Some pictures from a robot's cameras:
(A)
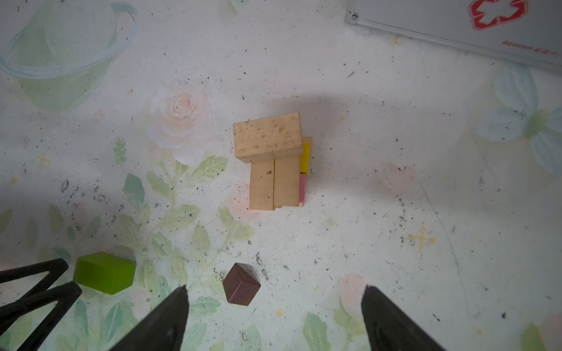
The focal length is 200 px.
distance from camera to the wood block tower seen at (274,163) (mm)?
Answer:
Roughly 195mm.
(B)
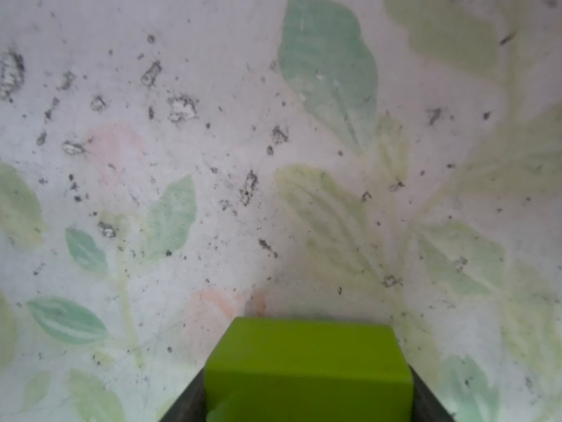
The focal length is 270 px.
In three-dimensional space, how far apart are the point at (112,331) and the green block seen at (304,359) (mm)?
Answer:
Roughly 91mm.
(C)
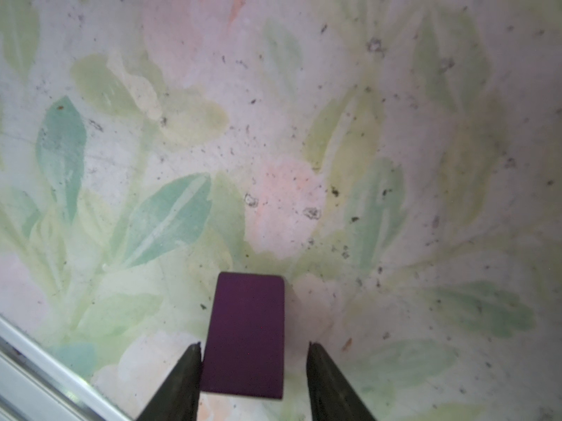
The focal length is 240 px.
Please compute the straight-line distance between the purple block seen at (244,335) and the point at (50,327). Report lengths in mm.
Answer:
Roughly 103mm.
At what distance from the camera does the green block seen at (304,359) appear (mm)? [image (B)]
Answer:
Roughly 82mm.
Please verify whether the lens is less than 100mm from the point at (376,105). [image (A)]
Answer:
Nope.
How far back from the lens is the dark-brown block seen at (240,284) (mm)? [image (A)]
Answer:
Roughly 219mm.
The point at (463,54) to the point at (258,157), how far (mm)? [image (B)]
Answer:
Roughly 77mm.
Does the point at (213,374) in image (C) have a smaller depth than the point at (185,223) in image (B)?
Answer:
Yep.
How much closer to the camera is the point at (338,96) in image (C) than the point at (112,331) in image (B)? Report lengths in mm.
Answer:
29mm.
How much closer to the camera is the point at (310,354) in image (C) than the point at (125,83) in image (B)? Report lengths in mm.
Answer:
23mm.
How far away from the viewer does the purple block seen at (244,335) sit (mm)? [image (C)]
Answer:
Roughly 85mm.
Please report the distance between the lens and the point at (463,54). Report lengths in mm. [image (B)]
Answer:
Roughly 88mm.
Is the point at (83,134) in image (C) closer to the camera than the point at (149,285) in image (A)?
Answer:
Yep.
